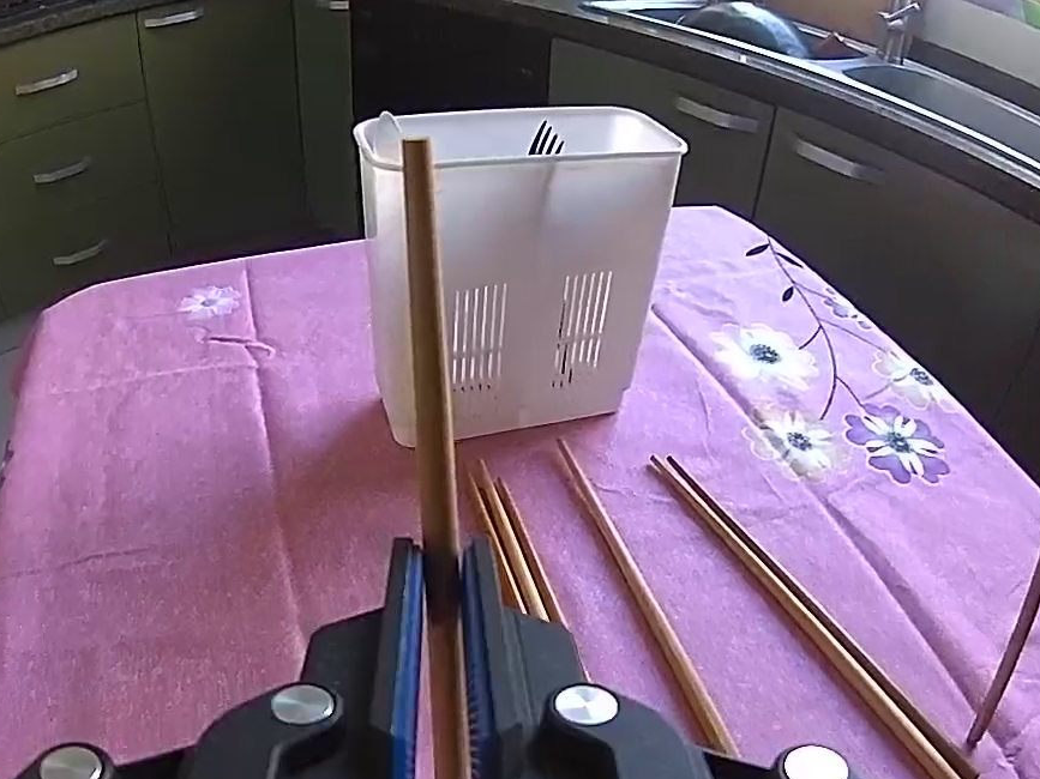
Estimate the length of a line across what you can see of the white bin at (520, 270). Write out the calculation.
Actual span: about 16.5 cm
Opposite edges: (516, 108), (545, 425)
Span in the image = sqrt((545 - 516)^2 + (425 - 108)^2) = 318 px
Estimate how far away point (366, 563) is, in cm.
32.4
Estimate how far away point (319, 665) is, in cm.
9.1
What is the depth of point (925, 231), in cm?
69.2
